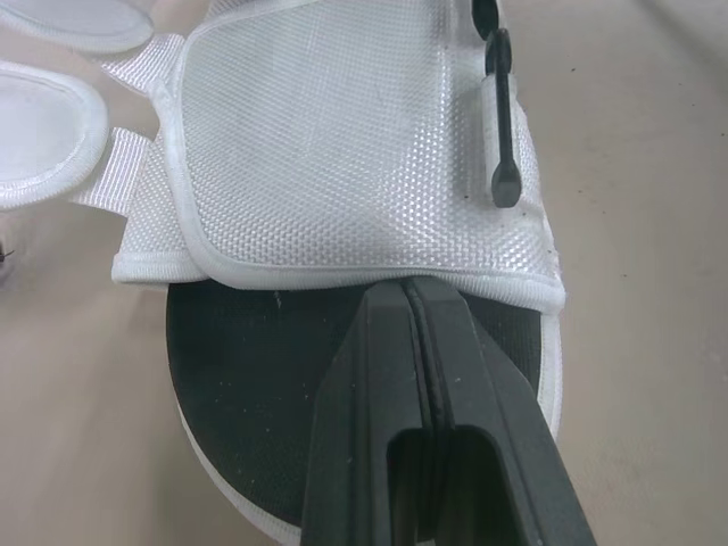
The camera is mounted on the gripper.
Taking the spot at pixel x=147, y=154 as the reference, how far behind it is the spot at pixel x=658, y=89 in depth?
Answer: Around 32 millimeters.
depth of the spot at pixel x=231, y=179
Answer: Around 112 millimeters.
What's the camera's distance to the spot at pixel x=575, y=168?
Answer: Around 143 millimeters.
